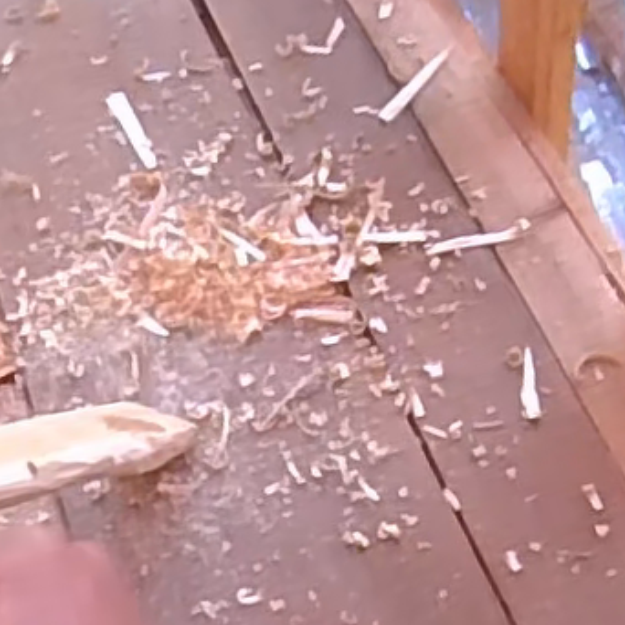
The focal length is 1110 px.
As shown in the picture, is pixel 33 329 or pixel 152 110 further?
pixel 152 110

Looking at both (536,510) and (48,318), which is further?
(48,318)

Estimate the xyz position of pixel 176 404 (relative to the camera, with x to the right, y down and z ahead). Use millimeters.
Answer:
(-79, 54, 640)

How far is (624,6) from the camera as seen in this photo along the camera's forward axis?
1303mm

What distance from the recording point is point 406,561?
584 millimetres

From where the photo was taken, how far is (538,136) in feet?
2.444

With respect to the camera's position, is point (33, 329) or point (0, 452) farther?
point (33, 329)

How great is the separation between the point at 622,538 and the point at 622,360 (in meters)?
0.106

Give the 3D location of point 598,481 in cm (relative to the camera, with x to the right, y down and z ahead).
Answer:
(15.6, 9.3, 59.9)

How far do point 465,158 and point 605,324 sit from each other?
0.146m

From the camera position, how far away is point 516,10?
697 millimetres

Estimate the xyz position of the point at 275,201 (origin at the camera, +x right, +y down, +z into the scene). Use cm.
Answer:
(-2.4, -7.0, 71.1)

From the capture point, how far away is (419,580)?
0.579m

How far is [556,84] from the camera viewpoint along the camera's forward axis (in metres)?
0.738

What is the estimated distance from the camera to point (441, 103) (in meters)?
0.741

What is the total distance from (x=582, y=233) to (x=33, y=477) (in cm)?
38.5

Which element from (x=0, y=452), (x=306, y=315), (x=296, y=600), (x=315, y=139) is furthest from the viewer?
(x=315, y=139)

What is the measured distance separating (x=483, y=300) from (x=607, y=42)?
2.434 ft

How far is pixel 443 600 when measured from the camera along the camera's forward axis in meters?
0.572

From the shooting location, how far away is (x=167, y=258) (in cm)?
68.5

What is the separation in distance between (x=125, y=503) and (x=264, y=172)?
238mm

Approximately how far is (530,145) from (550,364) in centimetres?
17.2

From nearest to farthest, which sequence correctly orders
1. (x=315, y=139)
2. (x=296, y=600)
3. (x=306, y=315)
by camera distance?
(x=296, y=600), (x=306, y=315), (x=315, y=139)
